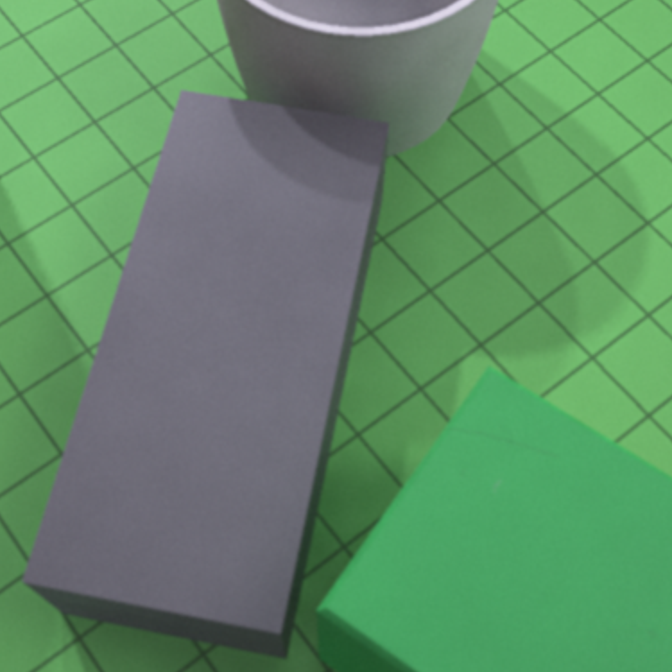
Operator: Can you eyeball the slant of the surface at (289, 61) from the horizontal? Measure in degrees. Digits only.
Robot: 87
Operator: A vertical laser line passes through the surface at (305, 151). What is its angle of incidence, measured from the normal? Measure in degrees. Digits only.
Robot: 0
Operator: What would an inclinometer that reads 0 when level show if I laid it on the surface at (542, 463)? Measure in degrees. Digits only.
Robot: 0
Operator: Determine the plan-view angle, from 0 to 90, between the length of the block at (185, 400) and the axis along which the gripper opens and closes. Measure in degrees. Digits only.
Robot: 79
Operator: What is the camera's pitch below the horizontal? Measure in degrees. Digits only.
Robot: 63
